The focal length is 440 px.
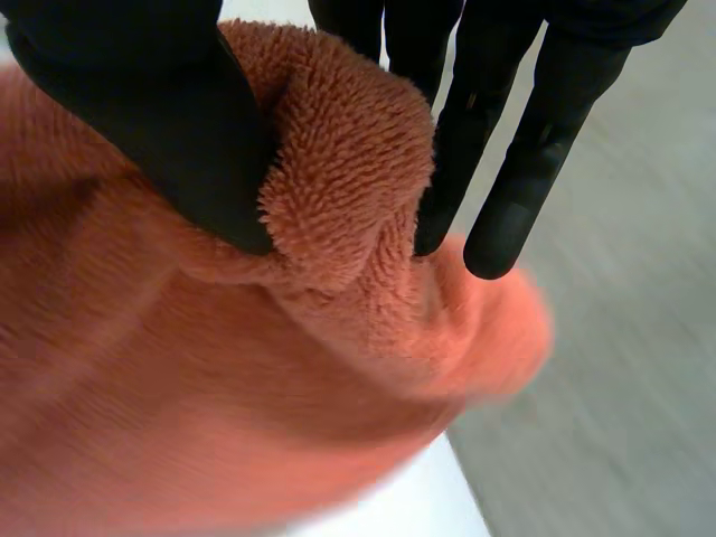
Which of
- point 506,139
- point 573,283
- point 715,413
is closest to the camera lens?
point 715,413

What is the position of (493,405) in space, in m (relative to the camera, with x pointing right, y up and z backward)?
(0.184, -0.185, -0.578)

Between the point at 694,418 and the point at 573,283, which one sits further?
the point at 573,283

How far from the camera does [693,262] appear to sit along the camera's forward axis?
20.60 inches

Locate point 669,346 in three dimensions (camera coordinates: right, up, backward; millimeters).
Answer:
(367, -95, -508)

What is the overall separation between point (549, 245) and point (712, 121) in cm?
25.1

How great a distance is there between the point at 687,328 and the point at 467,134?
0.520 metres

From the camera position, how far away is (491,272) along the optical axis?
0.133m

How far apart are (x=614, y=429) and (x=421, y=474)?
24.7cm

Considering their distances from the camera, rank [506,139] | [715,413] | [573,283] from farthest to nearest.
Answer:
[506,139] > [573,283] > [715,413]

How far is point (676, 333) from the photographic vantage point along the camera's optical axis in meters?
0.509

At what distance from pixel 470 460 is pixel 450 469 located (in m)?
0.048

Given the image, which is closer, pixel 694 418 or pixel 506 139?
pixel 694 418

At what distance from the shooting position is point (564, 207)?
0.615 m

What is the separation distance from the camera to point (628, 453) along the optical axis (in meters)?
0.495

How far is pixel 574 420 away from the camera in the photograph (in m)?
0.530

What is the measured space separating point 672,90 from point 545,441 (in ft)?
1.644

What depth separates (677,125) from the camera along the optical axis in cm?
57.8

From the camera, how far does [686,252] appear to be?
1.738 ft

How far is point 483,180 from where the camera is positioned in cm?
68.5

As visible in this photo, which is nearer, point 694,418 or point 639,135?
point 694,418

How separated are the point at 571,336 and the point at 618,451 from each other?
139mm

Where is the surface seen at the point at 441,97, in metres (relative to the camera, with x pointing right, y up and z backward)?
(0.154, 0.294, -0.775)
